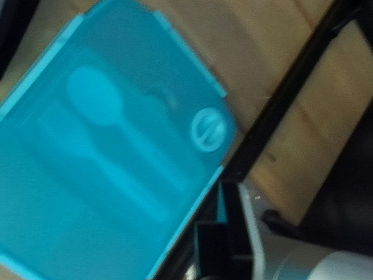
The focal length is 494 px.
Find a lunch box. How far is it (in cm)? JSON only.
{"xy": [22, 171], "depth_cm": 37.1}
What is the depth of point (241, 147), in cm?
59.0
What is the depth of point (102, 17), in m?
0.390
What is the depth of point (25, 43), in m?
0.438
